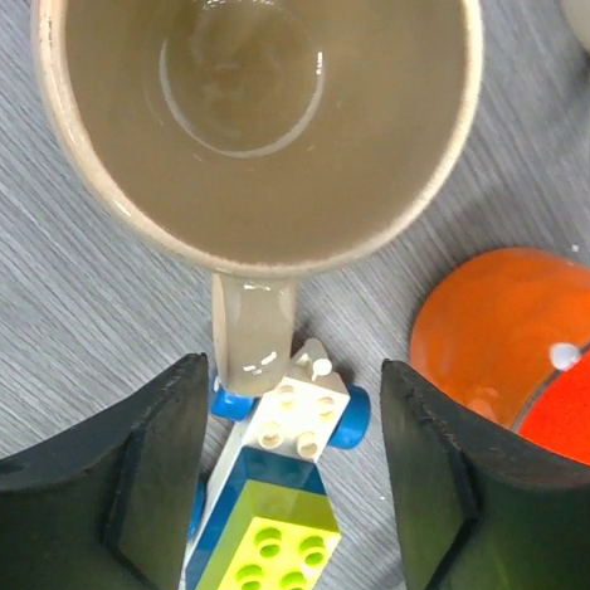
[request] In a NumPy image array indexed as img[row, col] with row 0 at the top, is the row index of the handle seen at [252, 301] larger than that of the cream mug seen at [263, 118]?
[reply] Yes
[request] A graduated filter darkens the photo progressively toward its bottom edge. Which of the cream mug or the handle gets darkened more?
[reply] The handle
